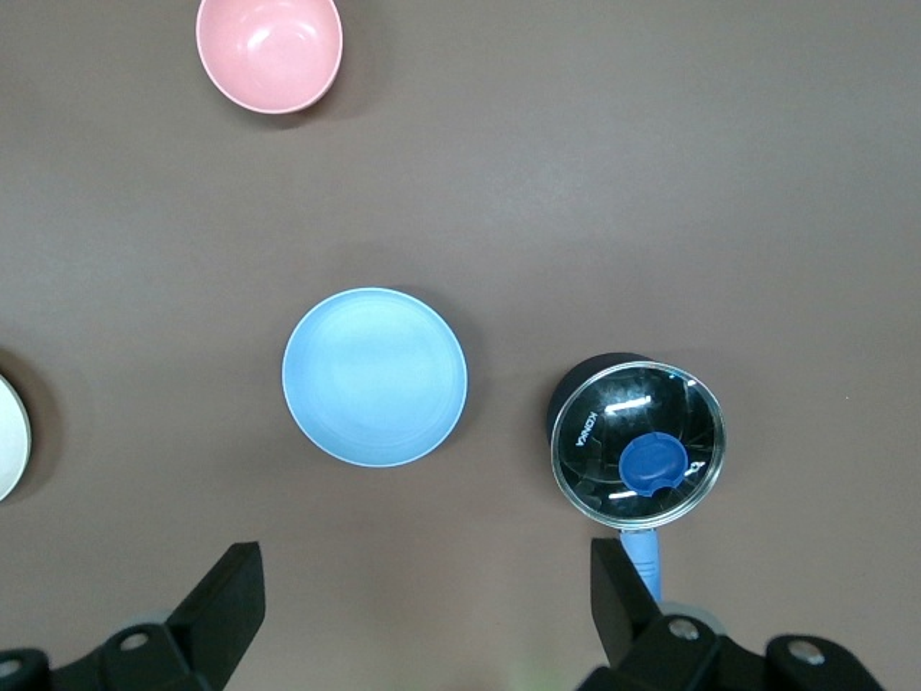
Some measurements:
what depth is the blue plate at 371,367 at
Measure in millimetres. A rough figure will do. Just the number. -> 617
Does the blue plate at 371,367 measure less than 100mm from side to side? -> no
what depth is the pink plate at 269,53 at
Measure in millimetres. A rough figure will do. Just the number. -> 537
